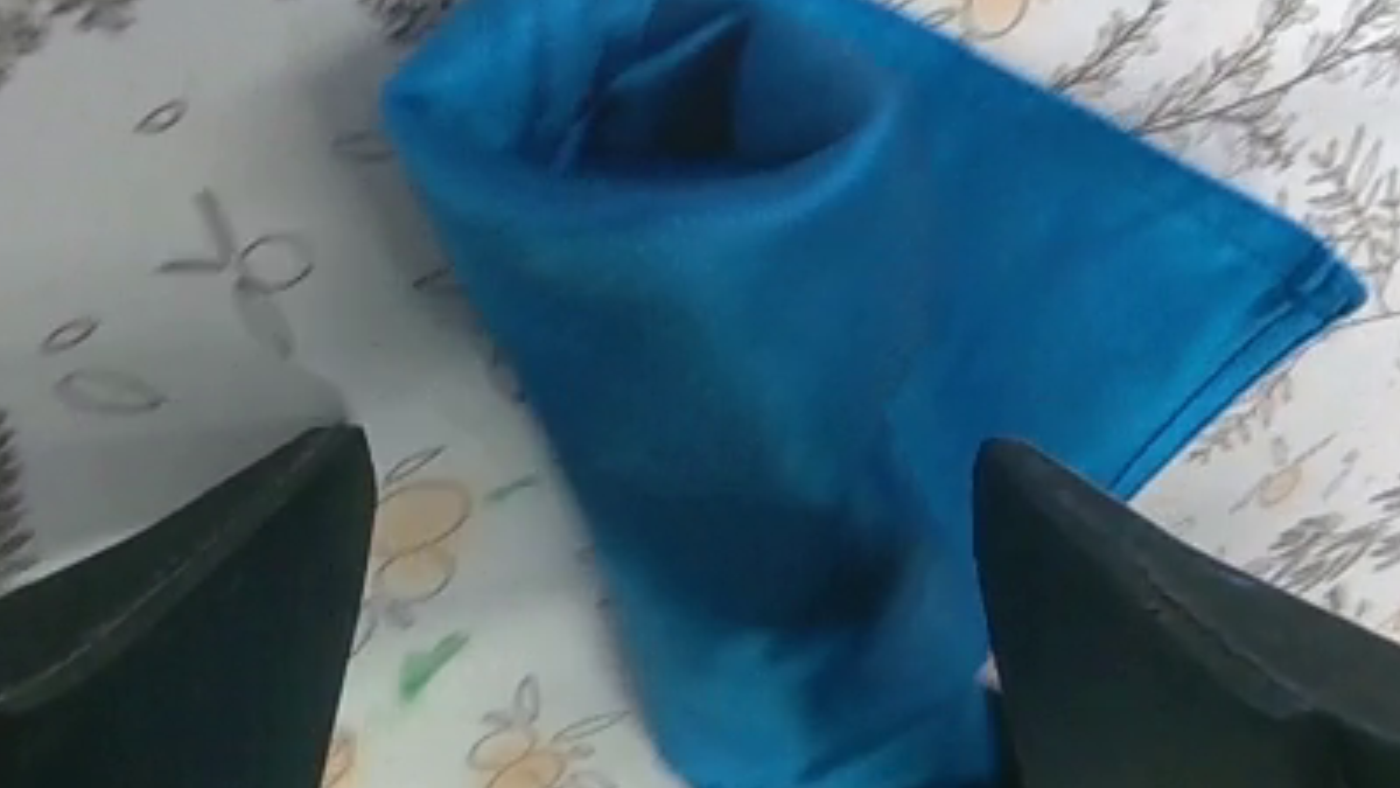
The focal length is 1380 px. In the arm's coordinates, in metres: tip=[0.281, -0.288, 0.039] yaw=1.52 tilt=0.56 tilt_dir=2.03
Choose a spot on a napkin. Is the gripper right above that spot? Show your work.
Napkin: pixel (813, 292)
Spot straight below the gripper: (667, 469)
Offset right in the image ≈ 0.010 m
Offset up in the image ≈ 0.027 m
Image right, in the arm's axes = (cos(yaw), sin(yaw)) = (cos(1.52), sin(1.52)) = (0.051, 0.999)
Image up, in the arm's axes = (-sin(yaw), cos(yaw)) = (-0.999, 0.051)
Move = offset right · image right + offset up · image up = 0.010 · (0.051, 0.999) + 0.027 · (-0.999, 0.051) = (-0.026, 0.011) m
New position = tip + move = (0.281, -0.288) + (-0.026, 0.011) = (0.255, -0.277) m
Distance to move = √((-0.026)² + 0.011²) = 0.028 m
Lined up (within 0.02 m)? 0.028 ≥ 0.02, so no
